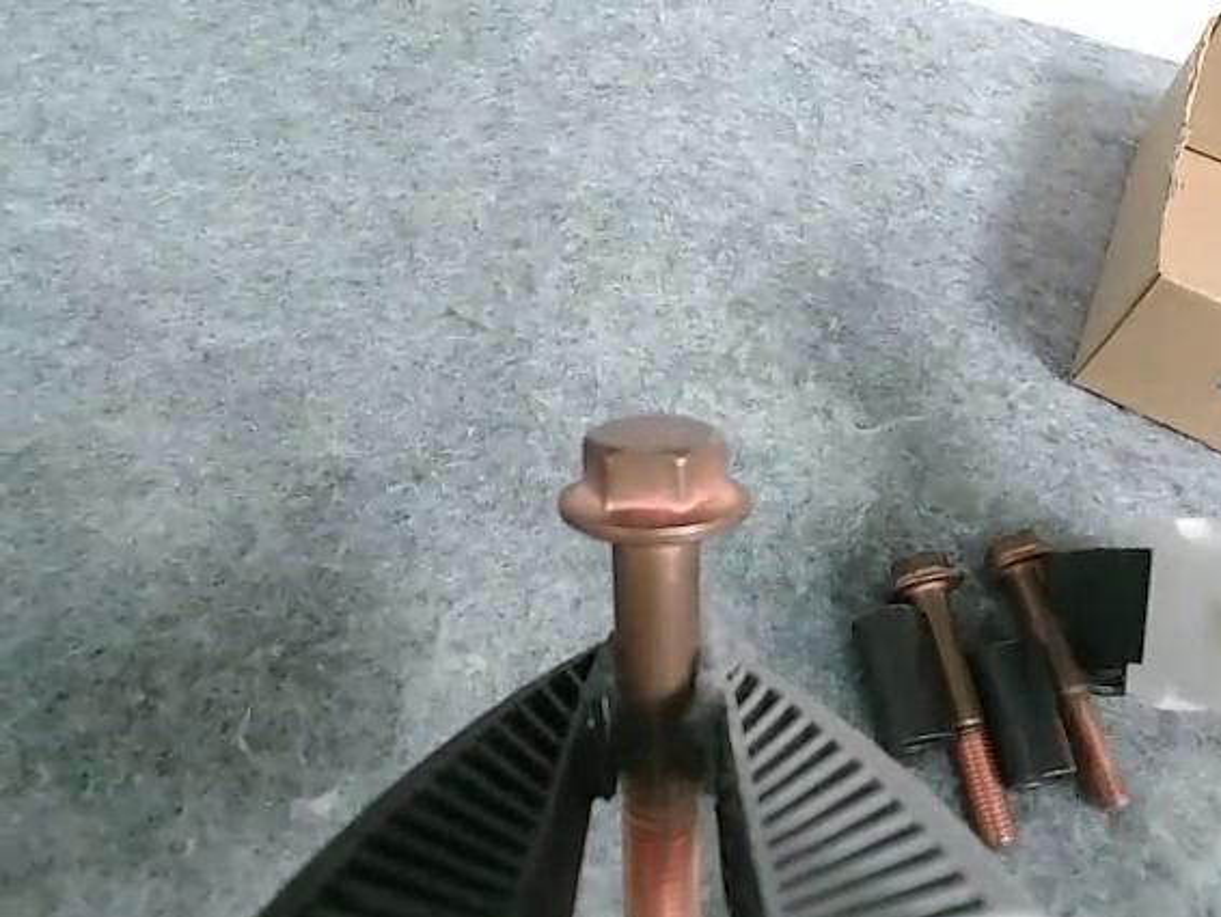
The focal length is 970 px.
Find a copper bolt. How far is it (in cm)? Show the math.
Position in the image: (922, 577)
Endpoints: (917, 554), (1014, 843)
Apparent span = √((1014 − 917)² + (843 − 554)²) = 305 px
True span ≈ 7.2 cm
Depth = focal length × true span / apparent span = 970 × 7.2 / 305 = 22.9 cm
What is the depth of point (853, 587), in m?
0.26
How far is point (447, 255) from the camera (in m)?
0.29
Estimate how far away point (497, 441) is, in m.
0.26
